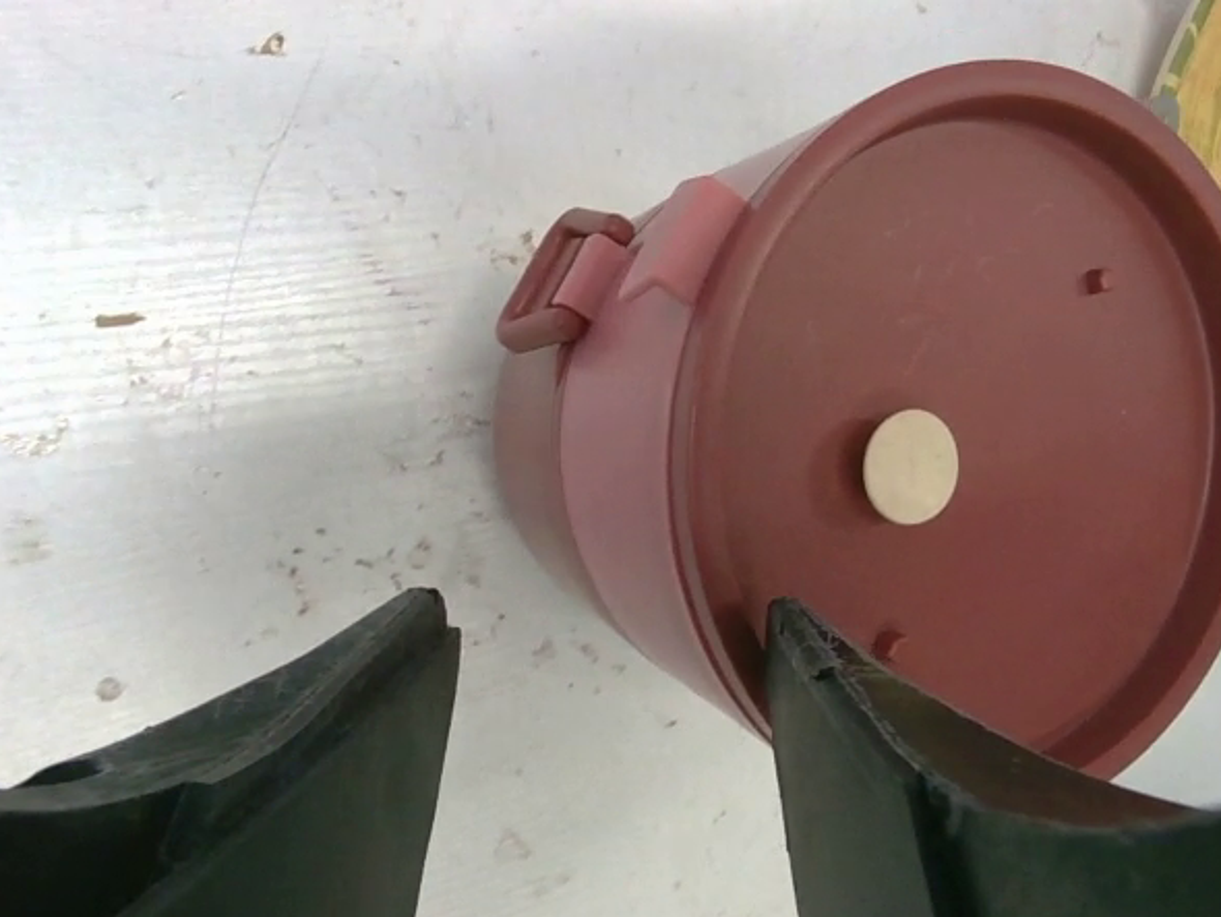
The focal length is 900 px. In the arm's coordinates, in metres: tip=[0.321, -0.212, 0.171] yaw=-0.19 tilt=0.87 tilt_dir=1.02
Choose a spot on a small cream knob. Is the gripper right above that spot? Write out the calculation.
Small cream knob: pixel (911, 450)
Going straight down, the gripper lands at: (439, 517)
Offset right in the image ≈ 0.057 m
Offset up in the image ≈ 0.026 m
Image right, in the arm's axes = (cos(yaw), sin(yaw)) = (cos(-0.19), sin(-0.19)) = (0.982, -0.189)
Image up, in the arm's axes = (-sin(yaw), cos(yaw)) = (0.189, 0.982)
Move = offset right * image right + offset up * image up = 0.057 * (0.982, -0.189) + 0.026 * (0.189, 0.982) = (0.061, 0.015) m
New position = tip + move = (0.321, -0.212) + (0.061, 0.015) = (0.382, -0.197) m
Distance to move = sqrt(0.061^2 + 0.015^2) = 0.063 m
Lined up (within 0.02 m)? 0.063 >= 0.02, so no
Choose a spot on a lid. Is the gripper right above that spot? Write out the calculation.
Lid: pixel (977, 394)
Going straight down, the gripper lands at: (439, 517)
Offset right in the image ≈ 0.075 m
Offset up in the image ≈ 0.037 m
Image right, in the arm's axes = (cos(yaw), sin(yaw)) = (cos(-0.19), sin(-0.19)) = (0.982, -0.189)
Image up, in the arm's axes = (-sin(yaw), cos(yaw)) = (0.189, 0.982)
Move = offset right * image right + offset up * image up = 0.075 * (0.982, -0.189) + 0.037 * (0.189, 0.982) = (0.081, 0.022) m
New position = tip + move = (0.321, -0.212) + (0.081, 0.022) = (0.402, -0.190) m
Distance to move = sqrt(0.081^2 + 0.022^2) = 0.084 m
Lined up (within 0.02 m)? 0.084 >= 0.02, so no
